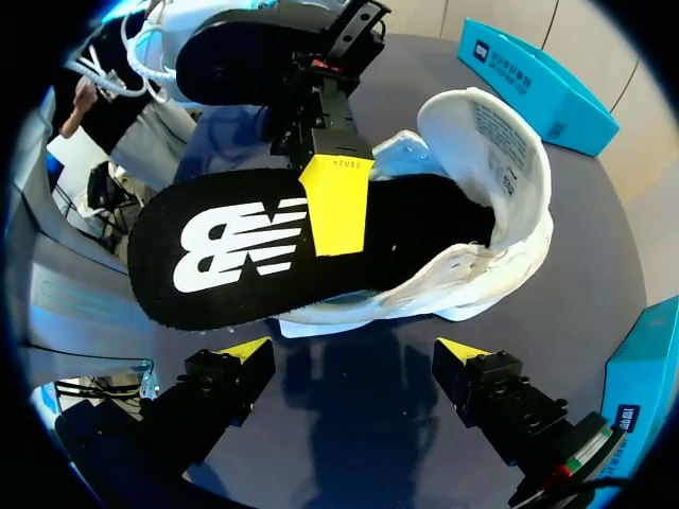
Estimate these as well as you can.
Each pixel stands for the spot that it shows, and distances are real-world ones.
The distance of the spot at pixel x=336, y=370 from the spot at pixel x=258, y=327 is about 8 centimeters.
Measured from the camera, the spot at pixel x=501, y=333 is 18 centimeters away.
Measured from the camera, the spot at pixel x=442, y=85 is 31 centimeters away.
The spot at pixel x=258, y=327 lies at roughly 19 centimeters from the camera.
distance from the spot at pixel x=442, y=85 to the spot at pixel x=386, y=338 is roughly 45 centimeters
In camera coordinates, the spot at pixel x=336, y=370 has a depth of 18 centimeters.
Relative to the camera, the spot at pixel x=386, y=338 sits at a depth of 19 centimeters.
